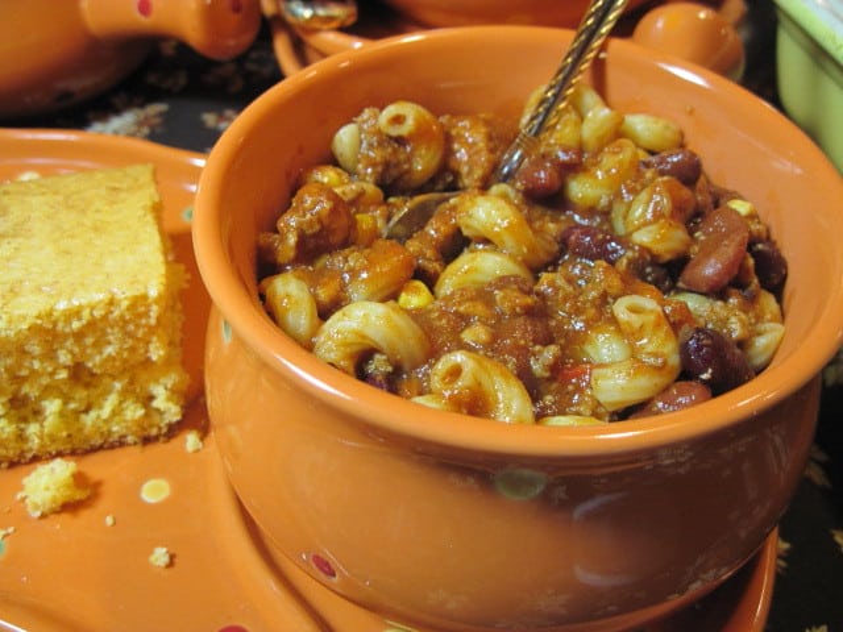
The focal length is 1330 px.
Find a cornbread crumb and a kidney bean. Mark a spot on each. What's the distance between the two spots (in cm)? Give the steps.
Cornbread crumb: at (52, 487), depth ≈ 26.2 cm
Kidney bean: at (717, 252), depth ≈ 24.9 cm
Gap across the image ≈ 13.6 cm
Depth gap = 26.2 - 24.9 = 1.3 cm
Distance = √(gap across the image² + depth gap²) = √(13.6² + 1.3²) = 13.7 cm
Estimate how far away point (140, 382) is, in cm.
28.2
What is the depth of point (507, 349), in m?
0.23
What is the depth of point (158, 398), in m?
0.28
